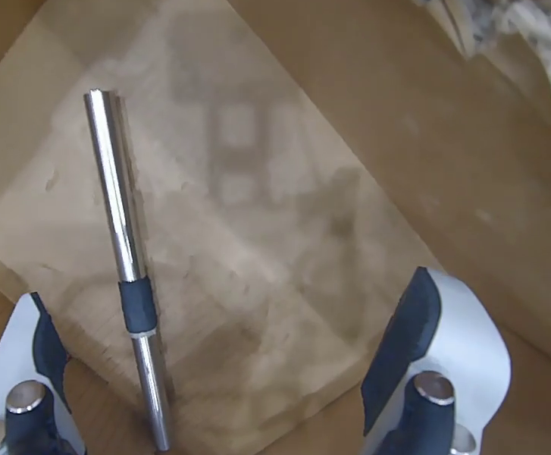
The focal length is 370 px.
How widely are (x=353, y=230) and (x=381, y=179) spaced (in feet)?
0.115

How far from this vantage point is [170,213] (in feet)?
0.710

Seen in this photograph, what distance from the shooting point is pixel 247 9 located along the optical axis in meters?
0.180

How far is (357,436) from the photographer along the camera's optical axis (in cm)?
20.9

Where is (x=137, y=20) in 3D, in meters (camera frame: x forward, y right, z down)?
(0.194, -0.073, -0.107)

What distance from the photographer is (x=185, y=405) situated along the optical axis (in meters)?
0.238

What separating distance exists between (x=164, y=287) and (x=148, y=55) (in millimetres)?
133

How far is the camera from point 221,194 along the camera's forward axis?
0.217m

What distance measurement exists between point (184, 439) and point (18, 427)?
20.8 cm

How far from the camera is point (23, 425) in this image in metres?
0.067

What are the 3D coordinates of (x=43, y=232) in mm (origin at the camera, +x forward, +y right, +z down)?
(213, -144, 6)

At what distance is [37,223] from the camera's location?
0.696 feet

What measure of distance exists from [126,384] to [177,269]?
90 millimetres

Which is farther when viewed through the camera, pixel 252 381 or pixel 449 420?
pixel 252 381

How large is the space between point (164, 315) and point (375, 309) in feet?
0.438

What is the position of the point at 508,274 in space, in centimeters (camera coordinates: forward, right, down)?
(15.3, 9.2, 2.1)

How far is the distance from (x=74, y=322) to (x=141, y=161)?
0.114 meters

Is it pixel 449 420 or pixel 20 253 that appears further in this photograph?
pixel 20 253

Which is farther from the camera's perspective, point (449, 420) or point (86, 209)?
point (86, 209)

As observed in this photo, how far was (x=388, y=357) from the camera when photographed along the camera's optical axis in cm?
9.2

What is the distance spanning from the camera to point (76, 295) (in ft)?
0.728
